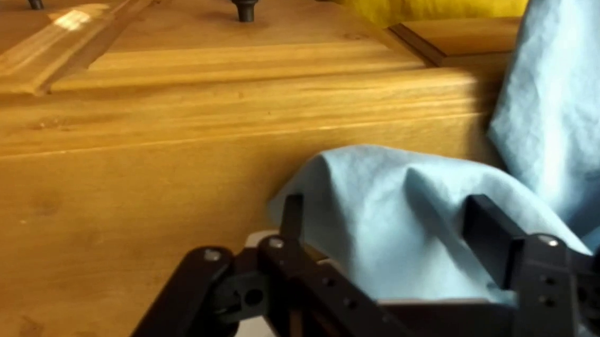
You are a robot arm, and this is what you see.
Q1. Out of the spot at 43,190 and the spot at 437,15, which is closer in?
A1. The spot at 43,190.

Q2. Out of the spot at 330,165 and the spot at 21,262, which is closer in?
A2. The spot at 330,165.

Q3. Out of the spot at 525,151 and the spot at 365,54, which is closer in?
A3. The spot at 525,151.

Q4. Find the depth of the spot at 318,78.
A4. 17.4 cm.

